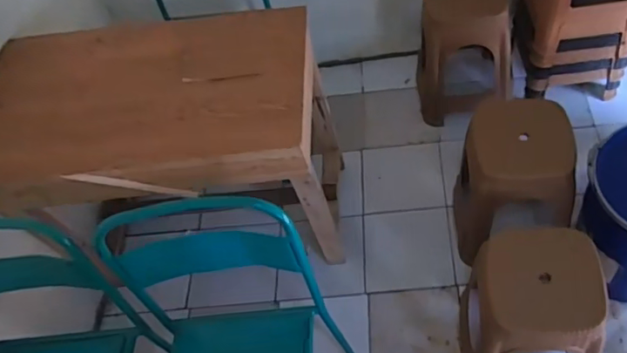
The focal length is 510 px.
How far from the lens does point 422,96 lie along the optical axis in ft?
6.440

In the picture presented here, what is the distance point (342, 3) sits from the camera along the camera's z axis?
87.38 inches

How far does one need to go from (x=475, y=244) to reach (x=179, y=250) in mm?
833

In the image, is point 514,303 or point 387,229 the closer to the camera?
point 514,303

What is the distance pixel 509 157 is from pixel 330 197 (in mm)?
586

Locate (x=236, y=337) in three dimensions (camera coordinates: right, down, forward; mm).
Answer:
(-171, 378, 1218)

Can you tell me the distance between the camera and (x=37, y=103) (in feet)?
4.775

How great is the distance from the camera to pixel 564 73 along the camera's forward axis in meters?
1.788

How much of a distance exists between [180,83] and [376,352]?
946 mm

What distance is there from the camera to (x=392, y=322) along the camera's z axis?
1575 millimetres

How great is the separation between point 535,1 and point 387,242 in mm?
973

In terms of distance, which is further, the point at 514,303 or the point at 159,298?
the point at 159,298

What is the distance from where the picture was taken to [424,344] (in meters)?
1.511

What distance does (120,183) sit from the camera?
1.360 m

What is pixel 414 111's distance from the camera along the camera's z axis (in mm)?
2020

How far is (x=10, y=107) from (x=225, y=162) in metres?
0.568

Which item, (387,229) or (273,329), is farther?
(387,229)

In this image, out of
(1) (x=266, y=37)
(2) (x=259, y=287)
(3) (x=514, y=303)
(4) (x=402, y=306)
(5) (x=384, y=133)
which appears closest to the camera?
(3) (x=514, y=303)

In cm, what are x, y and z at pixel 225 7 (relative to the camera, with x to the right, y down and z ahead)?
(-30.4, -62.3, 204.6)

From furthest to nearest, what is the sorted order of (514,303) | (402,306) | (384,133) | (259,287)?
(384,133), (259,287), (402,306), (514,303)

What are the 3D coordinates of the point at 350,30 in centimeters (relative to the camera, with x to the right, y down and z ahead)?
(17.6, -62.3, 226.2)

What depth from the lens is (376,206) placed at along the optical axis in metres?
1.861

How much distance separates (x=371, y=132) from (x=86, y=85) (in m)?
1.008
